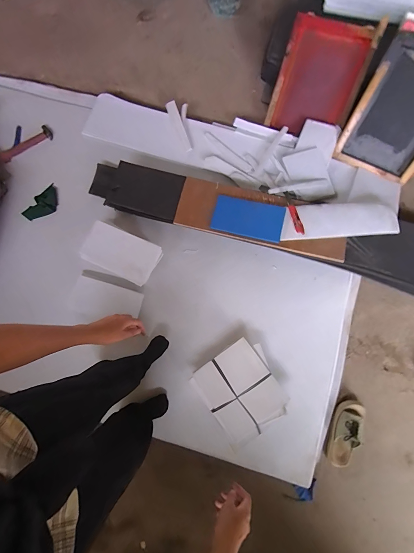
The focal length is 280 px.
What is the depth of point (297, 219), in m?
1.111
